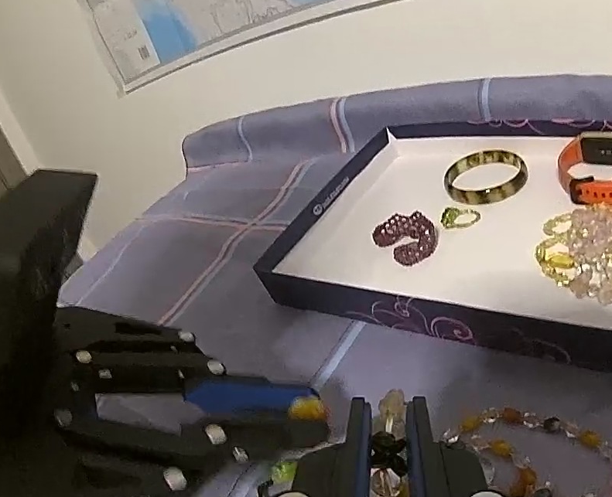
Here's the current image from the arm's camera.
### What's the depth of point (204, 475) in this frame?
~16 centimeters

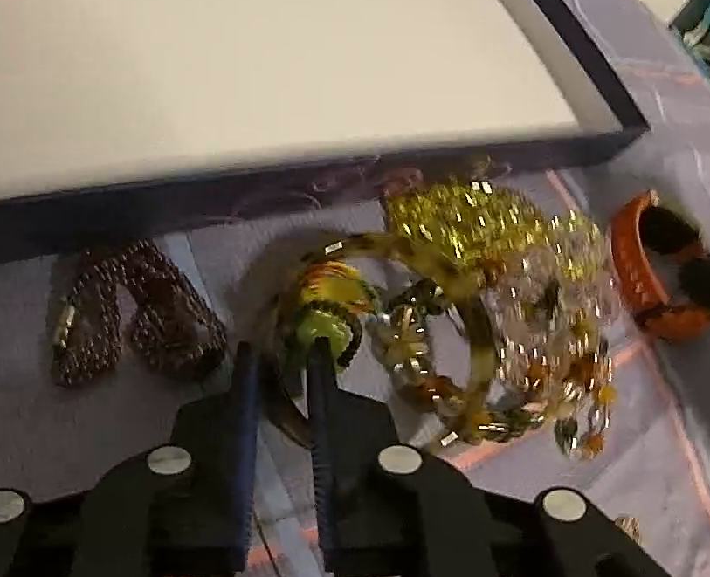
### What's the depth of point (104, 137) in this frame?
~13 centimeters

